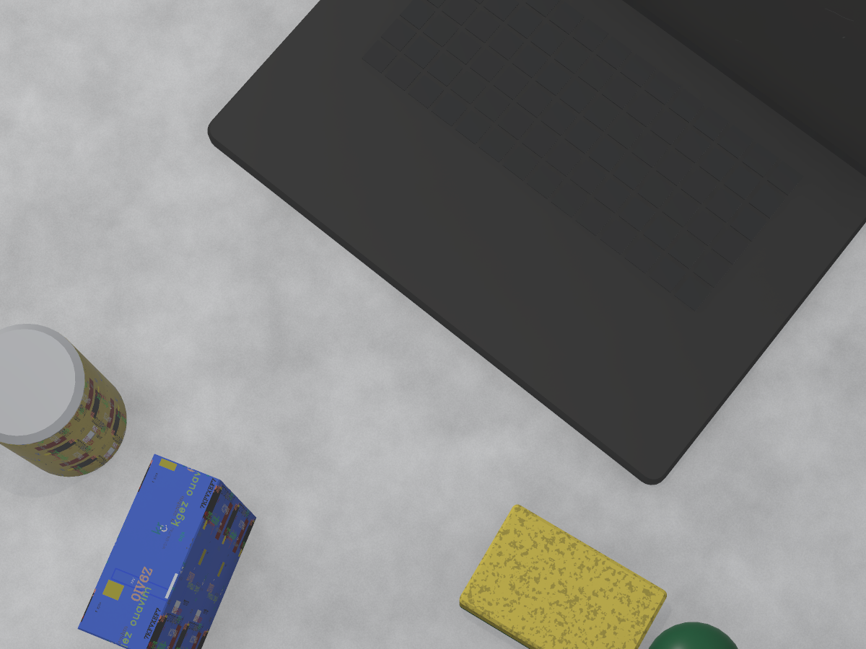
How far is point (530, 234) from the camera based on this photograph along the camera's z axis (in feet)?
3.196

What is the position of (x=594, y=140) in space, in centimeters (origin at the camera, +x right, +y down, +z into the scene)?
(10.0, -11.5, 98.8)

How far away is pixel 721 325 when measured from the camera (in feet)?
3.146

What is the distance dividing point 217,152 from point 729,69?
325 mm

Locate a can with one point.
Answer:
(56,403)

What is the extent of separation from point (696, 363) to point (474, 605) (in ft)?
0.656

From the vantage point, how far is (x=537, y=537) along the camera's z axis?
0.904 m

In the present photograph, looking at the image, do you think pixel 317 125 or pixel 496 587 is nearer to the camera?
pixel 496 587

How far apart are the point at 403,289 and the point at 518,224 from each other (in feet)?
0.267

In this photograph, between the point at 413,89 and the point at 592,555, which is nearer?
the point at 592,555

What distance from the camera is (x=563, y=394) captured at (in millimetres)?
950

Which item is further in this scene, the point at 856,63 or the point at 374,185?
the point at 374,185

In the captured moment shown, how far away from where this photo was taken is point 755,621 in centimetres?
92.8

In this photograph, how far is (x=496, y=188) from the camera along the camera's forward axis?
982mm

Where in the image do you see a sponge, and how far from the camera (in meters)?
(558,590), 0.897 meters

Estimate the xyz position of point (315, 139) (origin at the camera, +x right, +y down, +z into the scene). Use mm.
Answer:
(-73, -116, 991)

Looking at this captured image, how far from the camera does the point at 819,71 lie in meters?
0.934

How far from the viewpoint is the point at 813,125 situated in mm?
976

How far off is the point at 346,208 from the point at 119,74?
0.577ft
